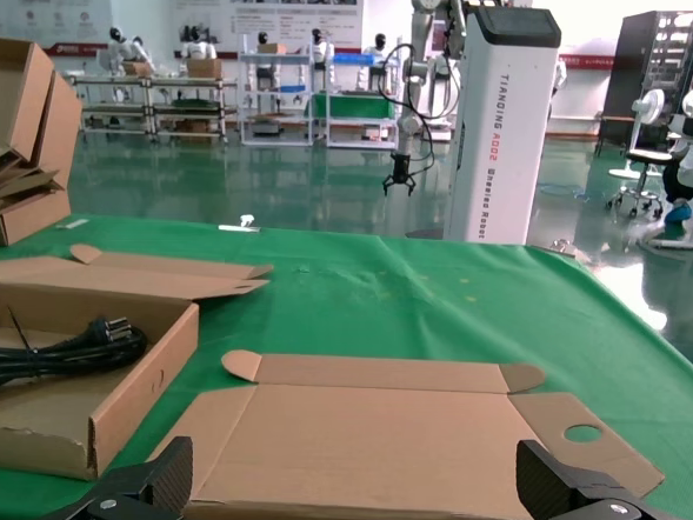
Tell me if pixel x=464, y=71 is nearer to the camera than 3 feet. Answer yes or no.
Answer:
no
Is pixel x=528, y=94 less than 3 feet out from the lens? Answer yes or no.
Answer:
no
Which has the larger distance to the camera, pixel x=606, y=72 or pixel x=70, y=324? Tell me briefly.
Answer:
Pixel x=606, y=72 is farther.
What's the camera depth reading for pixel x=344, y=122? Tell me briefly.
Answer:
Close to 16.6 feet.
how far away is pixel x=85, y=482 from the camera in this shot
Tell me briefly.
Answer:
Close to 1.1 feet.
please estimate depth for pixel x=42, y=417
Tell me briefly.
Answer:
It's roughly 1.2 feet from the lens.
